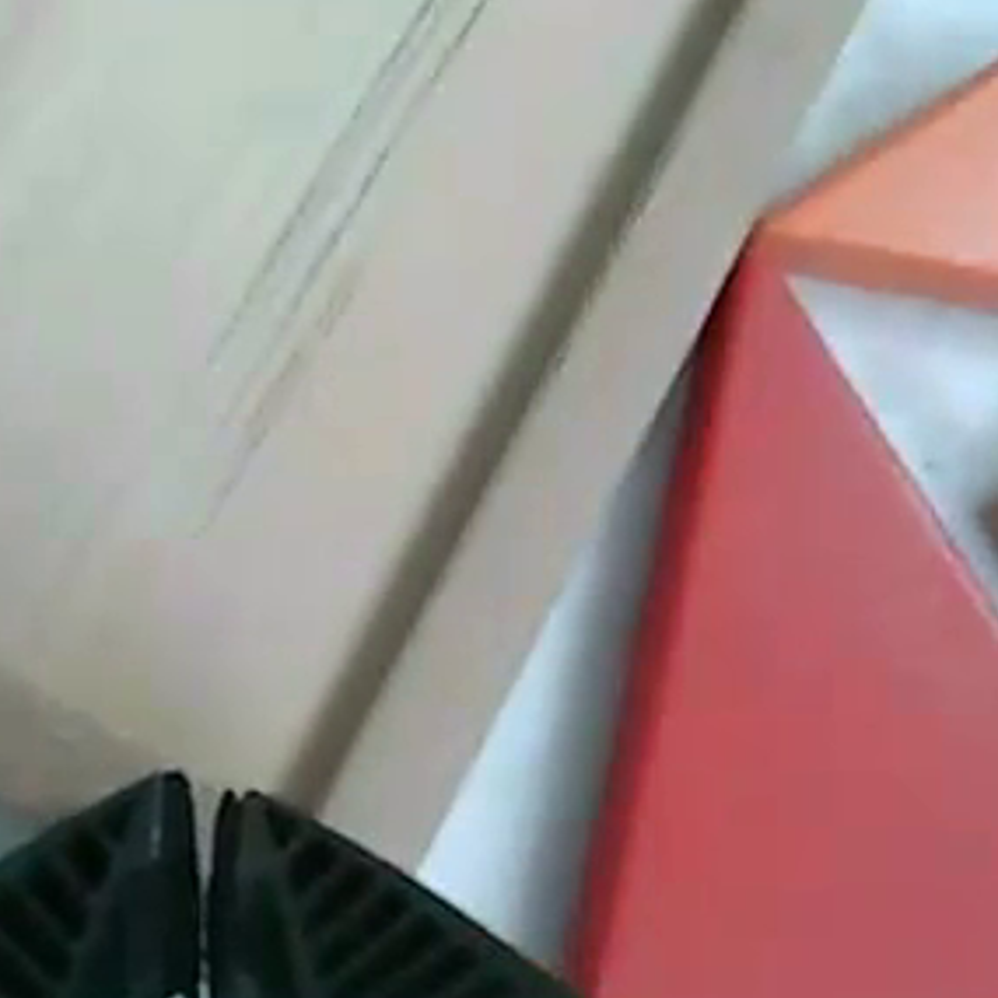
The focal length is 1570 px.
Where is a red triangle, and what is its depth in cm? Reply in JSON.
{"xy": [866, 849], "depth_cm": 13.3}
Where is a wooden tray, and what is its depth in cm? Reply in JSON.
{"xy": [71, 246], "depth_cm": 13.3}
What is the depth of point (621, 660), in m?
0.14
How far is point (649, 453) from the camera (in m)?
0.14
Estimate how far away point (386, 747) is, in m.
0.13
